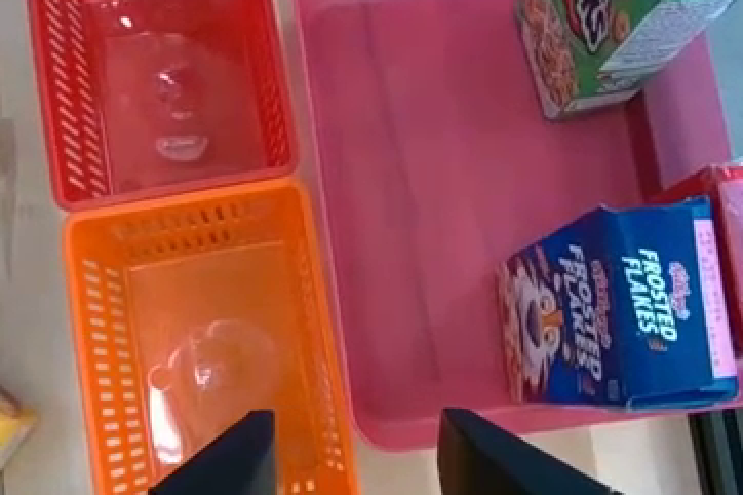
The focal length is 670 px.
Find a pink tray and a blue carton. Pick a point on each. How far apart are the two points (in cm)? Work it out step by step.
Pink tray: at (415, 212), depth ≈ 35.9 cm
Blue carton: at (620, 305), depth ≈ 22.7 cm
Gap in the image plane ≈ 7.4 cm
Depth gap = 35.9 − 22.7 = 13.2 cm
Total distance = √(gap in the image plane² + depth gap²) = √(7.4² + 13.2²) = 15.1 cm
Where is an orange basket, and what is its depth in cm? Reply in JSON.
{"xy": [200, 346], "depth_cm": 35.0}
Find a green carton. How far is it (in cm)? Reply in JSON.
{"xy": [620, 29], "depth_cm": 27.6}
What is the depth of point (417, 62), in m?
0.369
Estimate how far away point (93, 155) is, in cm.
34.5
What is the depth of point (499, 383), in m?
0.349
